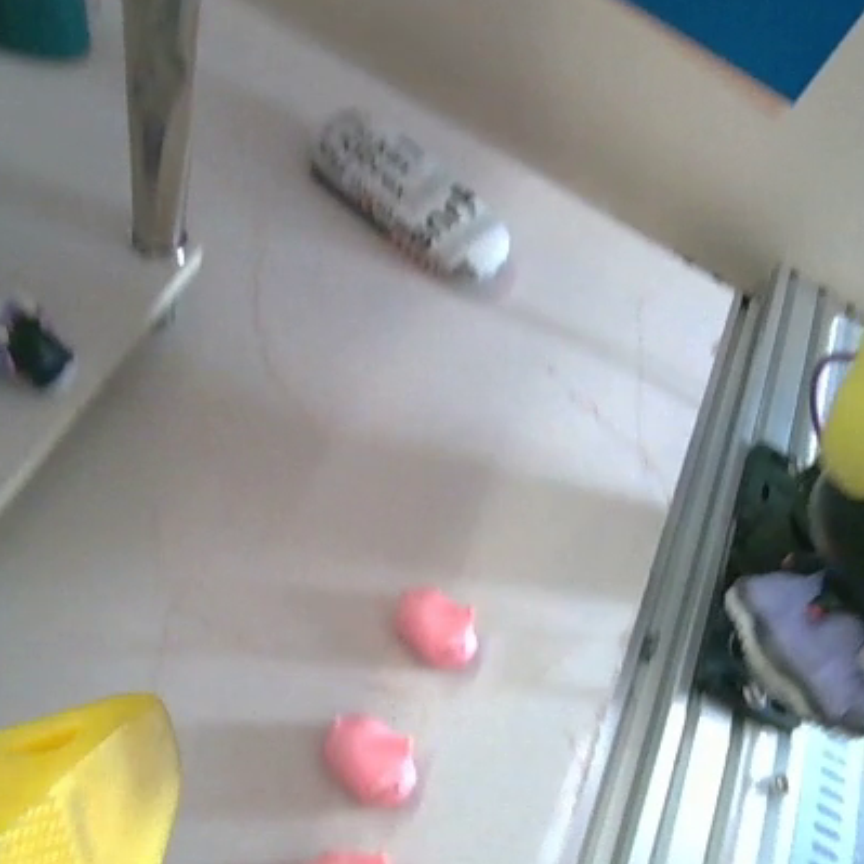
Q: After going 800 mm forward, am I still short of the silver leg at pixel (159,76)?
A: No
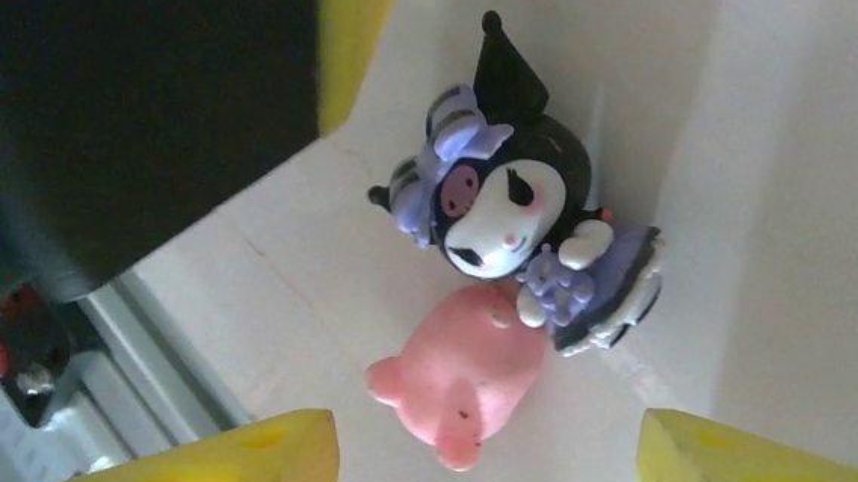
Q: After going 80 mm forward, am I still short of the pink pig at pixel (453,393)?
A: No
